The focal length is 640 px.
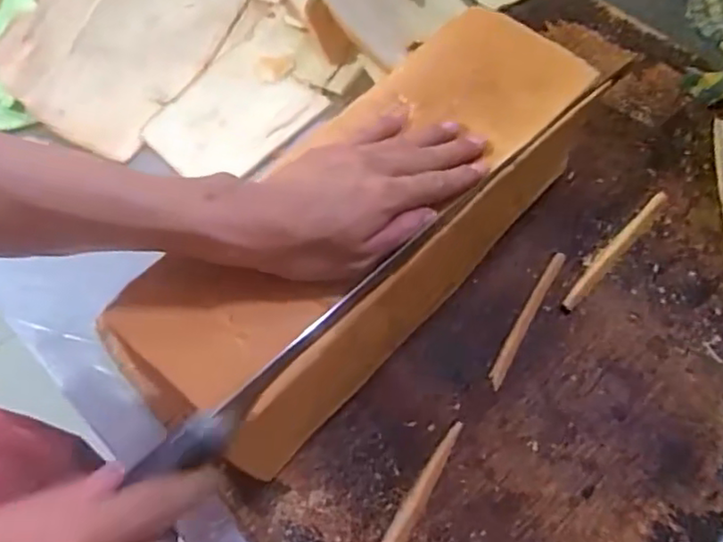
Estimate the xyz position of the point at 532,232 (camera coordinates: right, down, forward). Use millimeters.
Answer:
(146, -33, 546)

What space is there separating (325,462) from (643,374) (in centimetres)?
25.0

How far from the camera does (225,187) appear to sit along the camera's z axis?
0.385m

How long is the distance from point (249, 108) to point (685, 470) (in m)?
0.495

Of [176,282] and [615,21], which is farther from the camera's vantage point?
[615,21]

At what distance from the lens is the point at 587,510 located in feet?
1.463

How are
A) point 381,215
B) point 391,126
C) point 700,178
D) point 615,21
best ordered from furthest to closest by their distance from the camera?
1. point 615,21
2. point 700,178
3. point 391,126
4. point 381,215

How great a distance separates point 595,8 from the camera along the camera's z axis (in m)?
0.691

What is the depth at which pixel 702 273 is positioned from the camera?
20.99 inches

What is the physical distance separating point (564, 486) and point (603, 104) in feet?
1.196

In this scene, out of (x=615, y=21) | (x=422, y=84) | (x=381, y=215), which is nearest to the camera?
(x=381, y=215)

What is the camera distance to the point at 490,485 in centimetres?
45.7

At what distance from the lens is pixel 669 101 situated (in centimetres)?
62.2

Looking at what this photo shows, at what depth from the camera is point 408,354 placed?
1.641 ft

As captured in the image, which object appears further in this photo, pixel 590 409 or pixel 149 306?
pixel 590 409

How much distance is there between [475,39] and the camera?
51.9 centimetres

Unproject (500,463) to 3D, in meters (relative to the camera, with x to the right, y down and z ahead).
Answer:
(0.101, 0.140, 0.464)

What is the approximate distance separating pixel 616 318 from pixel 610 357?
35 millimetres

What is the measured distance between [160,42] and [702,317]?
555 mm

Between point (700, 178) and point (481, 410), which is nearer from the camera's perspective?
point (481, 410)

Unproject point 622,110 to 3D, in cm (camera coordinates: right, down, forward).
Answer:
(25.2, -15.5, 61.8)

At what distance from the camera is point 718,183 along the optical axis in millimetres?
573

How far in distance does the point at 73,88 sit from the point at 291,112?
22.1 cm
